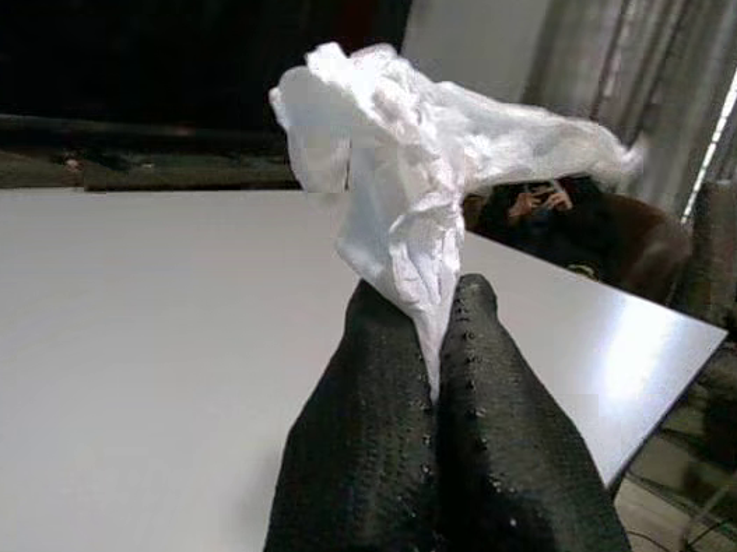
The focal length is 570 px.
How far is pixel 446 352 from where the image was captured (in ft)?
0.24

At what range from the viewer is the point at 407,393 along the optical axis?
0.06m

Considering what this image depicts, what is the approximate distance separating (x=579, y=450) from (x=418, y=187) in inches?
1.73

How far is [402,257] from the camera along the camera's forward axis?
83 mm

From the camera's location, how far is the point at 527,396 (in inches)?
2.52

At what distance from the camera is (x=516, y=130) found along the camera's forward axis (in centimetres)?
10.9

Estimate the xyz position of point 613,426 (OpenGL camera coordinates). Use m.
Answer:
(0.197, -0.121, -0.459)

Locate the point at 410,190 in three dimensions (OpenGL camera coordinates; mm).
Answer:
(7, 13, -87)

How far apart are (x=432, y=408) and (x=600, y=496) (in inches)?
0.77

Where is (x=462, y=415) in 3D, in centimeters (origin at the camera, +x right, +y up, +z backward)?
(1.0, -1.5, -6.3)

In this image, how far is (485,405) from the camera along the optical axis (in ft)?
0.20

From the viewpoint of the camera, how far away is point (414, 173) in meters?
0.09

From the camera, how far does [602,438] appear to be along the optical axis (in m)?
0.44

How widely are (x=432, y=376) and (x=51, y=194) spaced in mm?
817

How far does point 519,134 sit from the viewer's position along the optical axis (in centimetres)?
10.9
